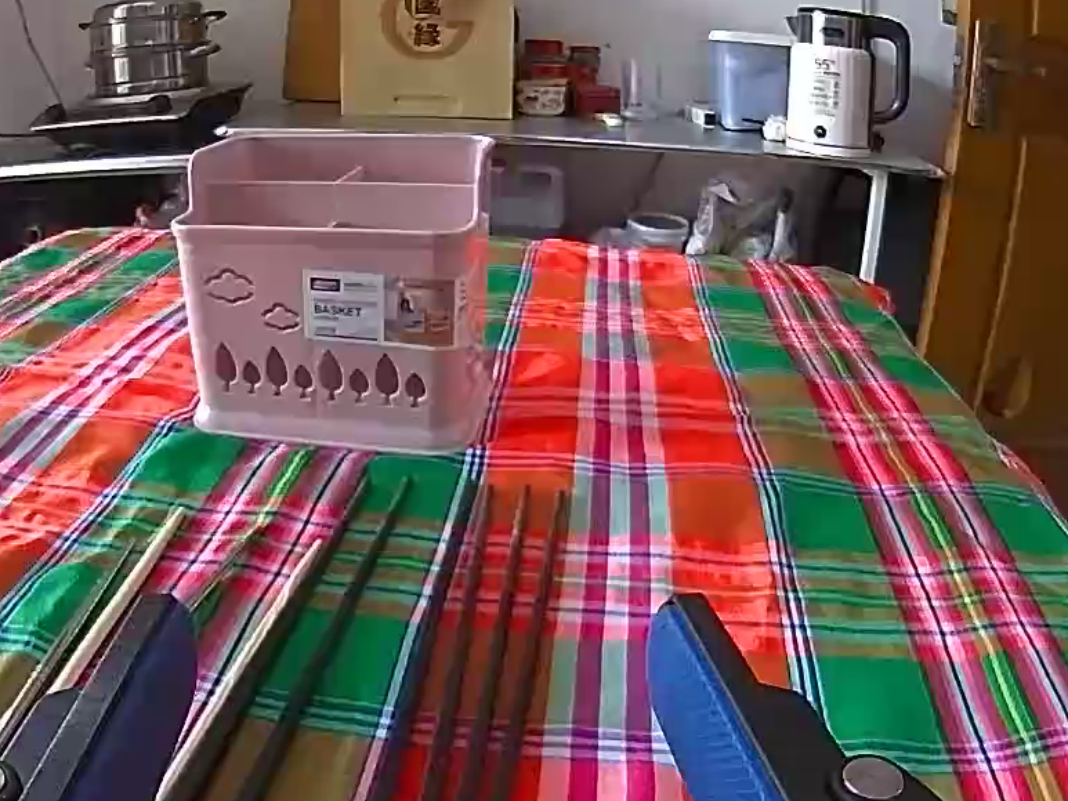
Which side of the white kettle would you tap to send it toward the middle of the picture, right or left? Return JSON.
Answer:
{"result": "right"}
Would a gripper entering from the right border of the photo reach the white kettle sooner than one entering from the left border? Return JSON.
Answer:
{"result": "yes"}
